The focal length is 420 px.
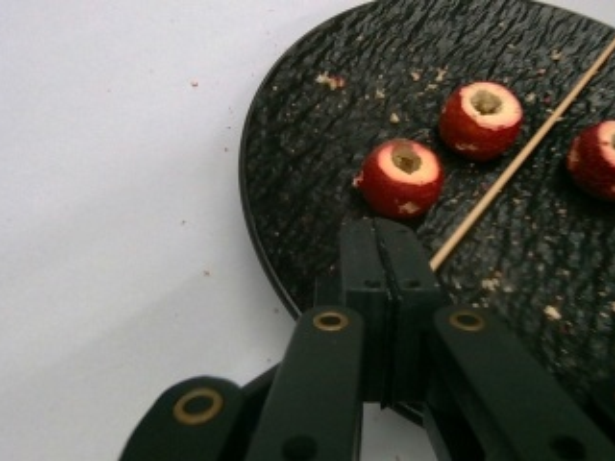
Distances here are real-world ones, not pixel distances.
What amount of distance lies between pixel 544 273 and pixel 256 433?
13.0cm

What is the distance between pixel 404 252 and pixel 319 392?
4.1 centimetres

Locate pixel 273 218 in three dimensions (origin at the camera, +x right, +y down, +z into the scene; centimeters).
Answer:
(-1.1, -0.4, 13.9)

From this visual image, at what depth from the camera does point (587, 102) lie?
0.604ft

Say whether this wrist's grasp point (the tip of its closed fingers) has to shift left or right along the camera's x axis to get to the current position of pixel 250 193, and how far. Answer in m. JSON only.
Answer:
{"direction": "left", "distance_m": 0.034}

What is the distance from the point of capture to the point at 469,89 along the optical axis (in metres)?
0.162

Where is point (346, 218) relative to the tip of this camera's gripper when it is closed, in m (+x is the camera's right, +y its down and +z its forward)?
(-0.001, -0.012, 0.035)

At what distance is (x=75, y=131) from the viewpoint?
18.2 centimetres

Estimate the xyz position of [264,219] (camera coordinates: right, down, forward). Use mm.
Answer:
(-14, -3, 137)

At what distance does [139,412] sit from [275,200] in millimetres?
78

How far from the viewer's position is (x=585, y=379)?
0.386 feet

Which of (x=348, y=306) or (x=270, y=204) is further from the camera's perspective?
(x=270, y=204)

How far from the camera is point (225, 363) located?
5.34 inches

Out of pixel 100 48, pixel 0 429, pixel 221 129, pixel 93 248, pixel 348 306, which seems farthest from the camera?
pixel 100 48

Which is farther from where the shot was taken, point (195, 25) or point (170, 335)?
point (195, 25)

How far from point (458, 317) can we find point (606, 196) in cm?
12.5

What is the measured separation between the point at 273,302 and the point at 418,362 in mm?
77

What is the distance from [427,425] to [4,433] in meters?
0.123

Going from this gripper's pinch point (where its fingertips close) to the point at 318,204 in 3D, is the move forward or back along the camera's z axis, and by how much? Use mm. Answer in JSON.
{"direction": "forward", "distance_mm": 35}

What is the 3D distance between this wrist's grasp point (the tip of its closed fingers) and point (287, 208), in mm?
40

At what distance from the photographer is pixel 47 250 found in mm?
154

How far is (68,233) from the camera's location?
0.158 m

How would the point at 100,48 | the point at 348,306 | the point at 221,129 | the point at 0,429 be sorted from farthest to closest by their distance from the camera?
the point at 100,48 → the point at 221,129 → the point at 0,429 → the point at 348,306

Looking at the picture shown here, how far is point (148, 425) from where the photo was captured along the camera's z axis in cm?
5.5

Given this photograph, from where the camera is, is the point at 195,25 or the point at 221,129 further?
the point at 195,25

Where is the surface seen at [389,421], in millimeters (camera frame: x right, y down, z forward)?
(25, 59, 128)

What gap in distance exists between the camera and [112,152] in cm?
17.7
